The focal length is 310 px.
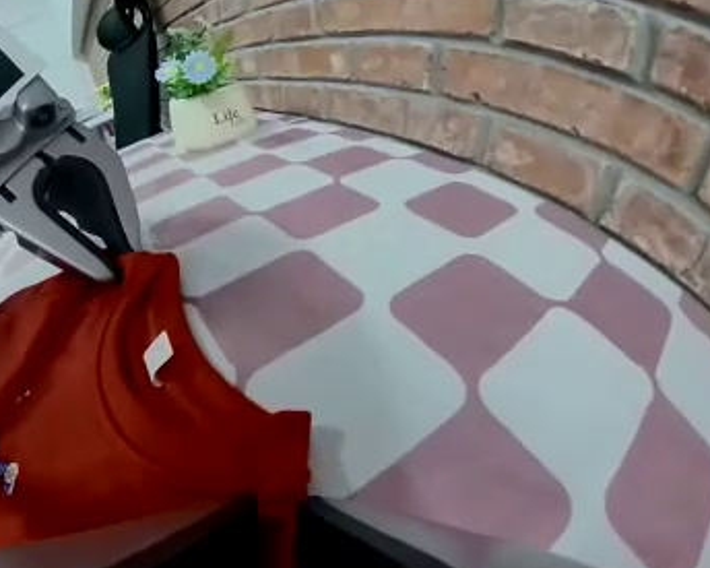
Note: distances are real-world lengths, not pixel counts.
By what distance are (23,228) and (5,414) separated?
0.380 feet

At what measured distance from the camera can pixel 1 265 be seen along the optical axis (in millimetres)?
234

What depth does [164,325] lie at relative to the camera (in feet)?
0.484

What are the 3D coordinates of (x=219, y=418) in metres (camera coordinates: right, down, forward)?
(-0.057, 0.057, 0.117)

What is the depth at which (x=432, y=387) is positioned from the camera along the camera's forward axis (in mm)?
137

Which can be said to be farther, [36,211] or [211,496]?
[36,211]

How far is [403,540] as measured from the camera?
0.209ft

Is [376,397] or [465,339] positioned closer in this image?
[376,397]

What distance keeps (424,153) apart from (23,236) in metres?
0.371

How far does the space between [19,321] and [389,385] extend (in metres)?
0.249

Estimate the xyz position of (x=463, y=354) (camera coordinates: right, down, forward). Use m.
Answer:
(0.054, 0.033, 0.151)

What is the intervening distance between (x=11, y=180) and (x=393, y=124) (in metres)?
0.378

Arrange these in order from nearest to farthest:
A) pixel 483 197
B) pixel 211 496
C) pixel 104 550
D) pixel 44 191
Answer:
pixel 104 550 < pixel 211 496 < pixel 44 191 < pixel 483 197

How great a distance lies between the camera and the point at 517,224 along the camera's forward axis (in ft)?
0.805

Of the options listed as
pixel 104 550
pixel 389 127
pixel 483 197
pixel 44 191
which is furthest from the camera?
pixel 389 127

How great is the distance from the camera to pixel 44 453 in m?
0.092

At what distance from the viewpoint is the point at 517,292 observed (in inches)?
7.35

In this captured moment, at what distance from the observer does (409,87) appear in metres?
0.337

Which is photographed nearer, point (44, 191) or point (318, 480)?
point (318, 480)

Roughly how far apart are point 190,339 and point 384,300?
108 millimetres

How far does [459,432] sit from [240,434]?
9.2 cm

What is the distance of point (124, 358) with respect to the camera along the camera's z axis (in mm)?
129

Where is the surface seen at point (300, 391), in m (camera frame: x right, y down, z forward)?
(-0.024, 0.048, 0.133)
